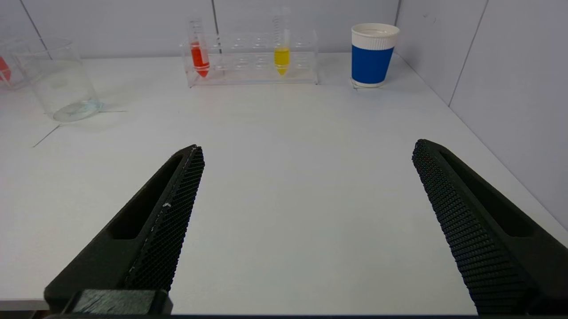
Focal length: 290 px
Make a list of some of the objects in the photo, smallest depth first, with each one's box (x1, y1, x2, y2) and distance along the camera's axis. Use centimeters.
clear glass beaker: [12, 38, 103, 122]; 39.8 cm
blue paper cup: [351, 23, 400, 87]; 45.0 cm
red liquid test tube: [190, 41, 210, 78]; 50.0 cm
yellow liquid test tube: [274, 47, 290, 76]; 50.1 cm
clear test tube rack: [180, 30, 318, 87]; 63.1 cm

